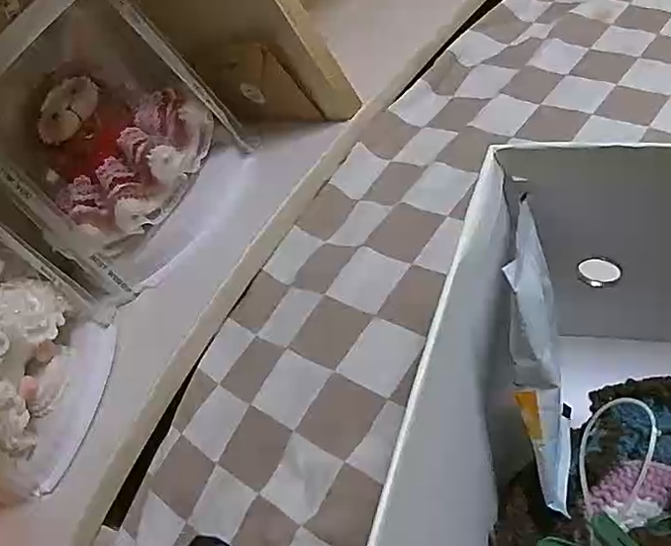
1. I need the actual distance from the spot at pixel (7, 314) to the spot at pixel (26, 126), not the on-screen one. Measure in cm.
14.2
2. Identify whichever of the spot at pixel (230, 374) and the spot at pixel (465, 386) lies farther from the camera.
spot at pixel (230, 374)
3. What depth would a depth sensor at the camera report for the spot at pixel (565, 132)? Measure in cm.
36.6
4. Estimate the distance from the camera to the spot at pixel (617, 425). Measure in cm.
20.2
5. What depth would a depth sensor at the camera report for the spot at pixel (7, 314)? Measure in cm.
37.1
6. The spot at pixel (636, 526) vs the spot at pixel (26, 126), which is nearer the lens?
spot at pixel (636, 526)
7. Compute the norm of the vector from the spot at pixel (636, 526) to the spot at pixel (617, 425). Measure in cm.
3.9
